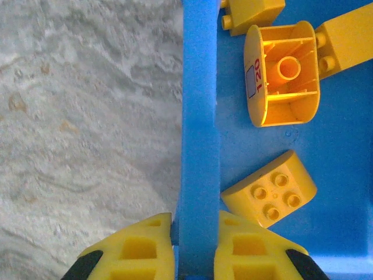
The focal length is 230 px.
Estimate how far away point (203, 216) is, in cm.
6.0
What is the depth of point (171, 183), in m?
0.175
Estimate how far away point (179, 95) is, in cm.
17.4
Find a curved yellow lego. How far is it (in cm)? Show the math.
Location: (269, 195)
Edge pixels: (256, 171), (284, 216)
Apparent size = √((284 - 256)² + (216 - 171)²) = 53 px
Real size ≈ 3.4 cm
Depth = focal length × real size / apparent size = 230 × 3.4 / 53 = 14.8 cm
